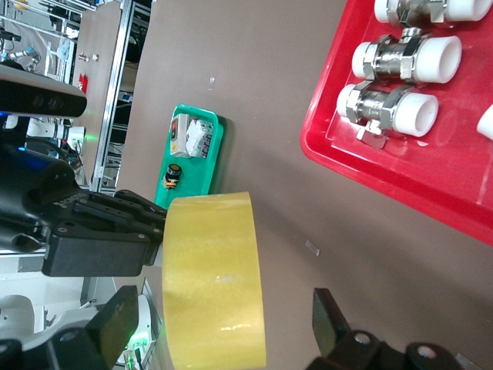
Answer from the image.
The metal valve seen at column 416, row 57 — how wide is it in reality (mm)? about 56 mm
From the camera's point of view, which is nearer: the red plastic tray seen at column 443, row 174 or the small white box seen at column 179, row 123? the red plastic tray
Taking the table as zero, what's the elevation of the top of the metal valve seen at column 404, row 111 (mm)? about 54 mm
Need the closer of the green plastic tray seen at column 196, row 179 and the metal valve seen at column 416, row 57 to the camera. the metal valve
